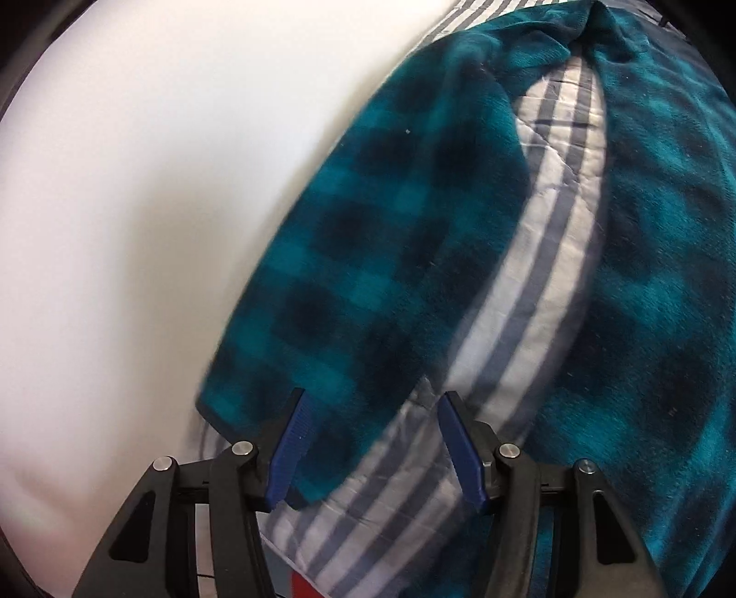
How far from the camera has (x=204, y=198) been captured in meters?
0.233

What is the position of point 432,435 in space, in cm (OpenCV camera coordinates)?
(3.2, 6.1, 12.6)

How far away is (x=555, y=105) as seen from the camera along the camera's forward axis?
0.124 metres

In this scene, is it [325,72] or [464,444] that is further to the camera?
[325,72]

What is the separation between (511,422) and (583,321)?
5.9cm

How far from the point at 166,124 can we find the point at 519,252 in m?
0.314

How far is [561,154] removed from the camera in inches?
4.73

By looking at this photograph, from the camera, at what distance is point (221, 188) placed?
0.241 m

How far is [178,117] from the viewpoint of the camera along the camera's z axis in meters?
0.179

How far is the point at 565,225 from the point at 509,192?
0.118ft

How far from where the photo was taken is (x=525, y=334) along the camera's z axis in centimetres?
11.7

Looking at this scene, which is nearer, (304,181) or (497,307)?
(497,307)

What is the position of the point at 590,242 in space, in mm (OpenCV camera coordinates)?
(115, -35, 107)

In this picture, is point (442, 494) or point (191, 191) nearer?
point (442, 494)

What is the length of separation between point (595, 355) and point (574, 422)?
0.032 meters

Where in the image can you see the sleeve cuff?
(322, 428)

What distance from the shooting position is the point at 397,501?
126 mm

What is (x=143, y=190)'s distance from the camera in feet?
0.626
